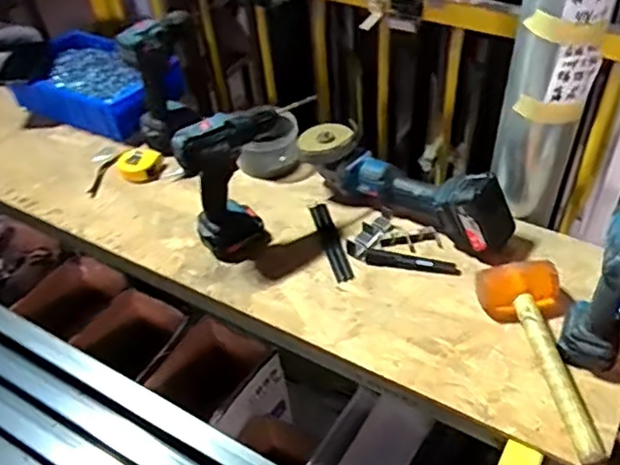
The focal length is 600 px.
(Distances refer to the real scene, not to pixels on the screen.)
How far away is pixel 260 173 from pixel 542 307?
54.1 cm

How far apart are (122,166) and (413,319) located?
0.637 meters

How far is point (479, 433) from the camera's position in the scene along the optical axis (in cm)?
76.9

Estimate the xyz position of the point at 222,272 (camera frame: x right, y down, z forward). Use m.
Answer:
(-0.136, 0.064, 0.957)

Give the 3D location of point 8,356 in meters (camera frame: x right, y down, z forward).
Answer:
(-0.401, 0.167, 0.825)

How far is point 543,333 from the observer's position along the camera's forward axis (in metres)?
0.765

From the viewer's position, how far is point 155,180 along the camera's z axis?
1.154m

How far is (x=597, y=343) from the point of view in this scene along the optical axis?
2.410ft

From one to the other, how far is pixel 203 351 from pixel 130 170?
481 mm

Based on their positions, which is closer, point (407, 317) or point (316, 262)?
point (407, 317)

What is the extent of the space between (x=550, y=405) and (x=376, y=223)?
0.397 metres

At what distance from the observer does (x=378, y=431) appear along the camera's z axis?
1.126 m

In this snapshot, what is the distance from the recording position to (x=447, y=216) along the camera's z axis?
0.895 meters

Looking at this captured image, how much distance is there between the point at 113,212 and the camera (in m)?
1.087

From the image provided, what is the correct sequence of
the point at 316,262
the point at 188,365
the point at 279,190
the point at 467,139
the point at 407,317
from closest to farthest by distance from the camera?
the point at 407,317, the point at 316,262, the point at 279,190, the point at 467,139, the point at 188,365

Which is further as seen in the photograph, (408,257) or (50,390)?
(408,257)

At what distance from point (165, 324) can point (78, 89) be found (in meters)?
0.573

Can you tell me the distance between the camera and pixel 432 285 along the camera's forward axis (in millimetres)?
887

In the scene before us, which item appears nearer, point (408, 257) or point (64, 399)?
point (64, 399)

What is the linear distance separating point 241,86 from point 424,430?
1.573 m

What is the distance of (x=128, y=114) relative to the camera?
1.255m

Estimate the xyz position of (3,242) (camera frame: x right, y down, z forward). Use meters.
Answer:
(-0.918, 0.035, 1.886)

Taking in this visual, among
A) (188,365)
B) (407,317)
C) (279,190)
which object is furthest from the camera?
(188,365)
